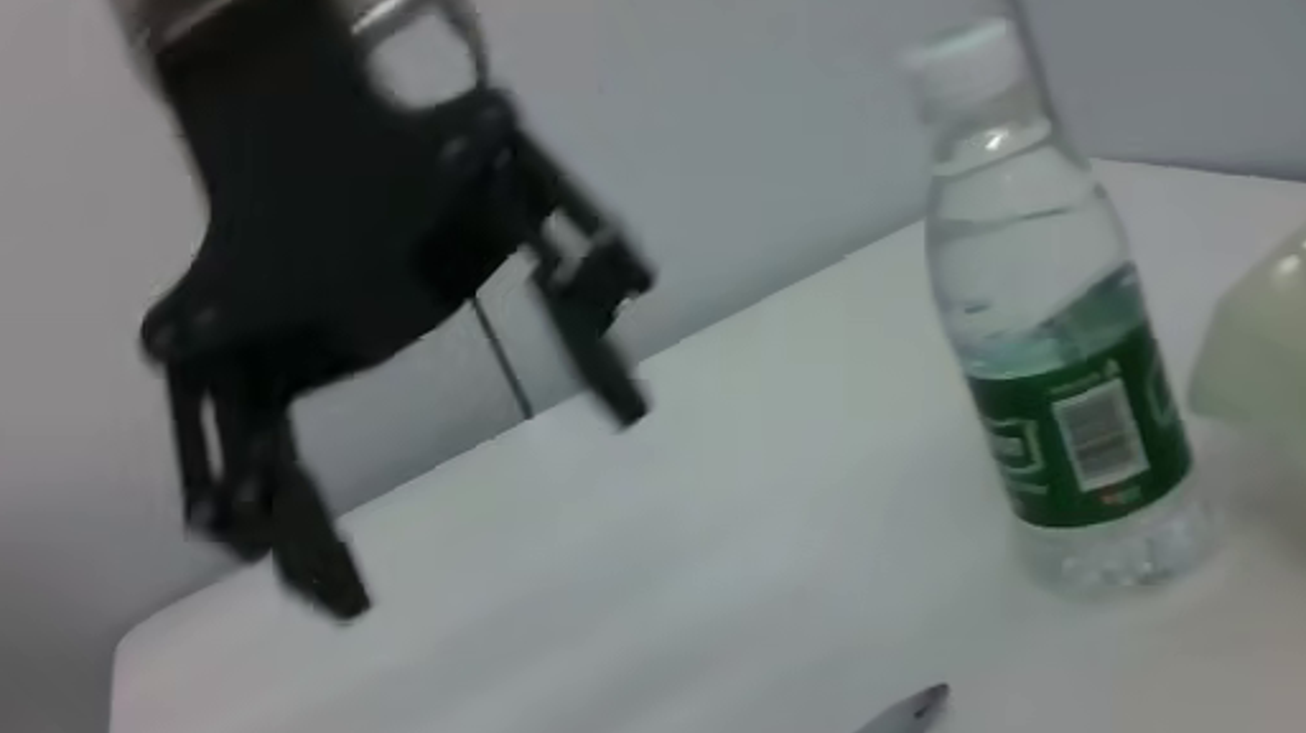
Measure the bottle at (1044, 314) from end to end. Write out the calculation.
Actual span ≈ 17.5 cm
Opposite edges: (957, 34), (1129, 585)
Span in the image = sqrt((1129 - 957)^2 + (585 - 34)^2) = 577 px
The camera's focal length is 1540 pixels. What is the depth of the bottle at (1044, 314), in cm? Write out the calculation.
Distance from the camera = focal length * actual span / span in the image = 1540 * 17.5 / 577 = 46.7 cm
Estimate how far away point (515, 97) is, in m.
0.837
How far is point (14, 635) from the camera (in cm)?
79.0
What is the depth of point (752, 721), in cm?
49.3
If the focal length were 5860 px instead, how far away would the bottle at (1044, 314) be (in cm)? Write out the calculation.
Distance from the camera = focal length * actual span / span in the image = 5860 * 17.5 / 577 = 177.7 cm
